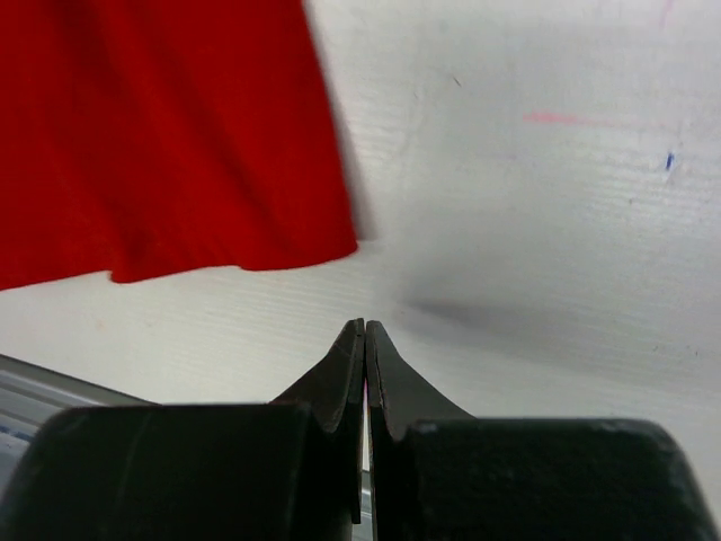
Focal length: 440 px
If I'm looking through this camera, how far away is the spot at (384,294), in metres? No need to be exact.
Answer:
0.17 m
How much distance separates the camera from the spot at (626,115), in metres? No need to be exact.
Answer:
0.12 m
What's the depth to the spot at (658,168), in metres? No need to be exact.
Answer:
0.12 m
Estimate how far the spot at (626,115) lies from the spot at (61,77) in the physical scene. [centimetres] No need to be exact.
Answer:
19 cm
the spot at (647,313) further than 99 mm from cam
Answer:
yes
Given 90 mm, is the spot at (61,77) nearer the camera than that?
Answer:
no
